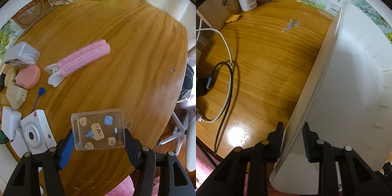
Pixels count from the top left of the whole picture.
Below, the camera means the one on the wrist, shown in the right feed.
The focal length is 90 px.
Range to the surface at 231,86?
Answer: 215 millimeters.
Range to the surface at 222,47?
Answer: 215 millimeters.
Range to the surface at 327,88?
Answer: 256 millimeters.
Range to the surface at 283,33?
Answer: 249 millimeters.
